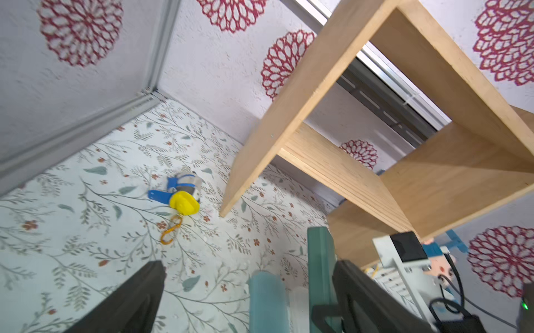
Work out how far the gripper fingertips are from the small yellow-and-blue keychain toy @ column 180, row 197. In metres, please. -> 0.296 meters
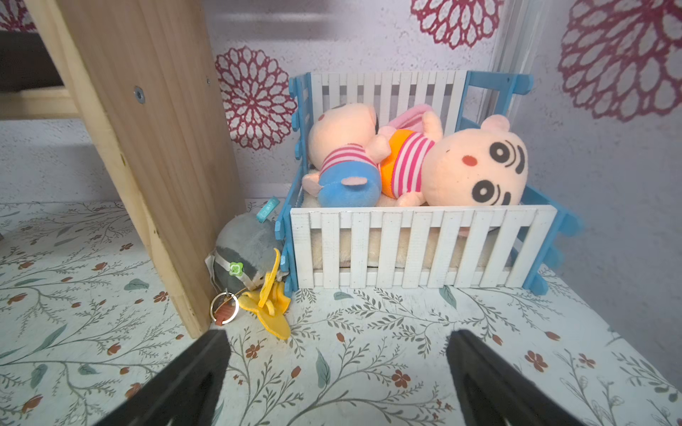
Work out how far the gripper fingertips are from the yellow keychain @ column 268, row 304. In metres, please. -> 0.160 meters
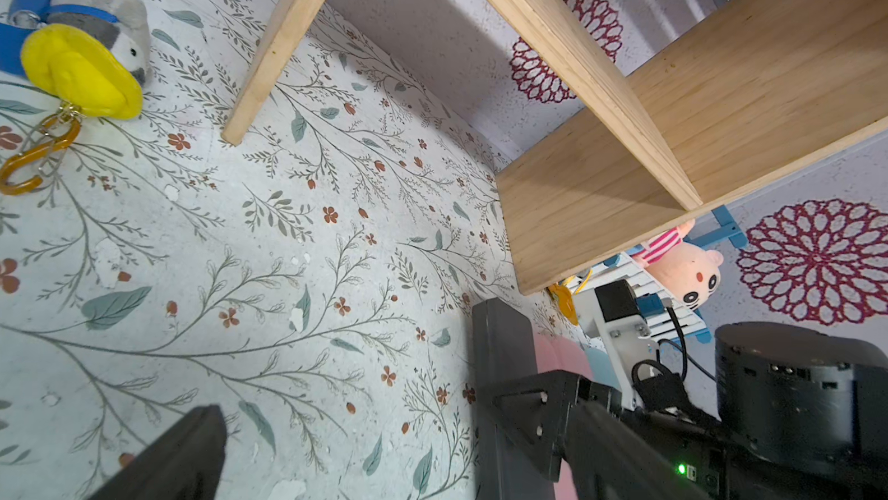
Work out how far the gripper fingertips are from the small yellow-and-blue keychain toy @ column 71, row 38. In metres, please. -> 0.267 meters
